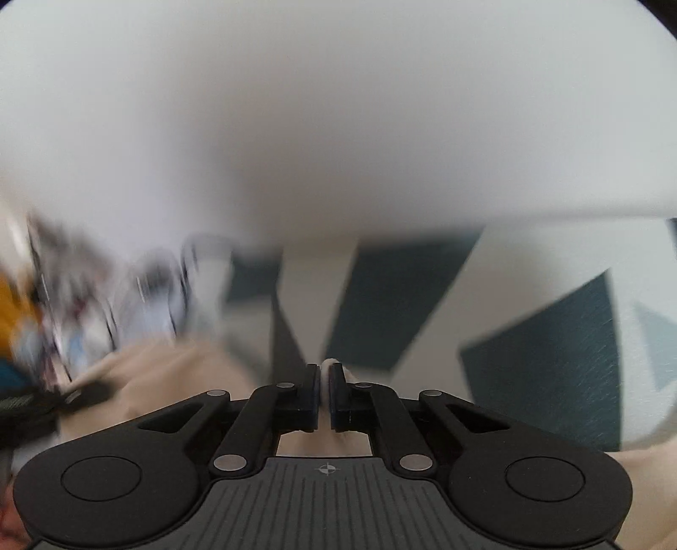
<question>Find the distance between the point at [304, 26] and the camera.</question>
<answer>Approximately 16.4 cm</answer>
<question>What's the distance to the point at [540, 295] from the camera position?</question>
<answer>Approximately 18.6 cm</answer>
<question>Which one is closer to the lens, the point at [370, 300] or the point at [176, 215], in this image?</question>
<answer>The point at [370, 300]</answer>
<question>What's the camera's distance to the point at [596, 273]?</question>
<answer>Approximately 16.2 cm</answer>
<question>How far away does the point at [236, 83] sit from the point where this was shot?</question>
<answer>Approximately 21.0 cm</answer>
